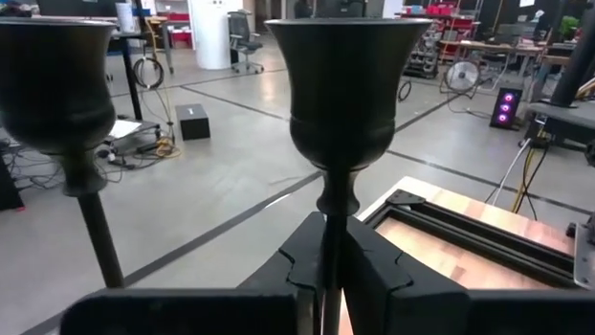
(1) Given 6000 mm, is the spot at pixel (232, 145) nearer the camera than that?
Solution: yes
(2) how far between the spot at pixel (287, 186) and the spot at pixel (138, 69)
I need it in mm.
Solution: 1925 mm
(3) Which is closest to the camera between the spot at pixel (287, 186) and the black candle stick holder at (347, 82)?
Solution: the black candle stick holder at (347, 82)
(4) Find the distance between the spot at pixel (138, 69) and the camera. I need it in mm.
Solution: 3009 mm
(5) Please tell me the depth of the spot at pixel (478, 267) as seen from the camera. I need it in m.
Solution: 0.468 m
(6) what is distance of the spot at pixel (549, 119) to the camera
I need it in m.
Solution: 0.767 m
